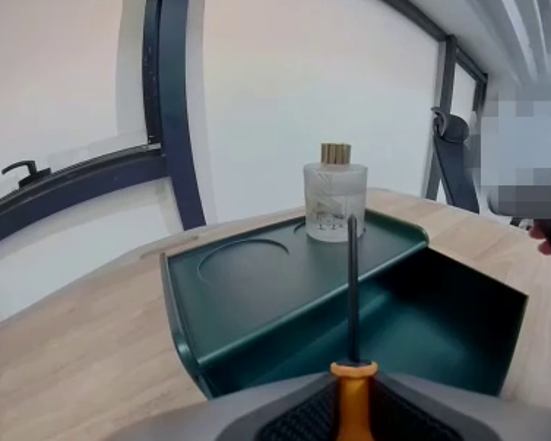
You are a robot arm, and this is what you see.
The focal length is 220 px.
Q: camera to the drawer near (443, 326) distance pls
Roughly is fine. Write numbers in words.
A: Fifteen centimetres.
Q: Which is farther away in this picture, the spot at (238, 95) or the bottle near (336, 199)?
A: The spot at (238, 95).
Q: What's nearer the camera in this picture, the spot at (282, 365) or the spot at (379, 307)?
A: The spot at (282, 365).
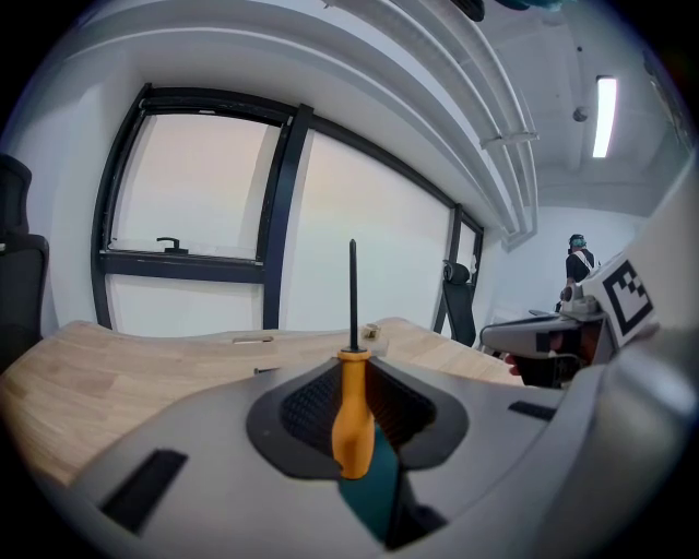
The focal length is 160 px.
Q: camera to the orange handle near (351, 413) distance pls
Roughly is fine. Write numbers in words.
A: Nine centimetres.
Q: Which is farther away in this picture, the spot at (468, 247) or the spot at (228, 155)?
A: The spot at (468, 247).
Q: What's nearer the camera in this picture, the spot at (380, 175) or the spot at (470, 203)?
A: The spot at (380, 175).
